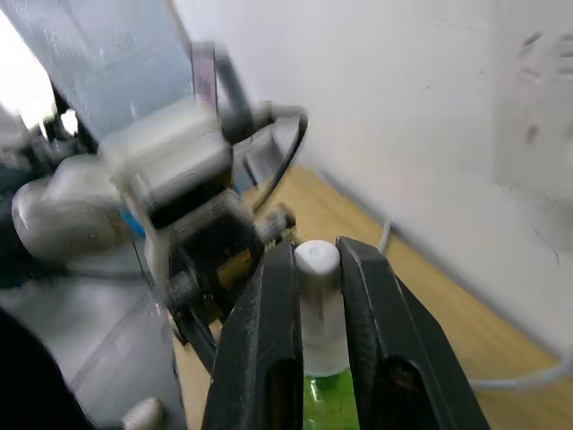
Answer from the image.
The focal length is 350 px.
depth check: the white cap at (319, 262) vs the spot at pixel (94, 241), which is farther The spot at pixel (94, 241).
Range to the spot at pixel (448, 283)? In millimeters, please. 388 millimeters.
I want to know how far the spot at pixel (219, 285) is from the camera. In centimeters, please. 16.6 centimeters.
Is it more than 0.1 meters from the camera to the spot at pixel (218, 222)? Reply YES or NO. YES.
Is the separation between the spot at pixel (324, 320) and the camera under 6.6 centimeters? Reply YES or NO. NO.
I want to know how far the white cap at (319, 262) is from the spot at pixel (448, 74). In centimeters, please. 21.8 centimeters.
